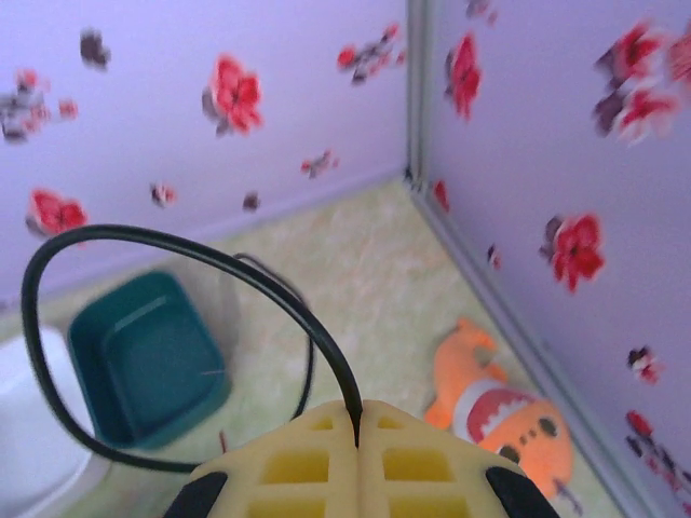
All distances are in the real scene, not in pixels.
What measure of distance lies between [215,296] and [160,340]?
10.2cm

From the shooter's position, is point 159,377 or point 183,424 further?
point 159,377

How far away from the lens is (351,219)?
729mm

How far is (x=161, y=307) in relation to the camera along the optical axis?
0.66 meters

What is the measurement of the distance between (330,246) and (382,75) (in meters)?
0.28

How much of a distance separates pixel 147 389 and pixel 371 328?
324 millimetres

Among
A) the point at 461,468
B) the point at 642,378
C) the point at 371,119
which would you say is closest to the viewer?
the point at 461,468

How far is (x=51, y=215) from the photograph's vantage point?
63.6 cm

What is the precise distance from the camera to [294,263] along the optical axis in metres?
0.69

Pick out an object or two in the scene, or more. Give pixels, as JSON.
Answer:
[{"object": "black cable", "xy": [163, 246]}]

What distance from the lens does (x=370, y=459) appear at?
0.220ft

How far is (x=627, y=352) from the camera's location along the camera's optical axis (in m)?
0.45

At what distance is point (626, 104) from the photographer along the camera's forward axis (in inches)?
13.87

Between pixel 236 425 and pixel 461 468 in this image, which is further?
pixel 236 425

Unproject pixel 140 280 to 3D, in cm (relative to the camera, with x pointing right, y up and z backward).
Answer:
(-30.8, -3.0, -62.1)

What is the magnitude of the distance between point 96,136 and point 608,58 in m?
0.61

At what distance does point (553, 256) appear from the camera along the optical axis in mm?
521

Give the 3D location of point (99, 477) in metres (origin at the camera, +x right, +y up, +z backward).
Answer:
(-0.303, -0.265, -0.506)
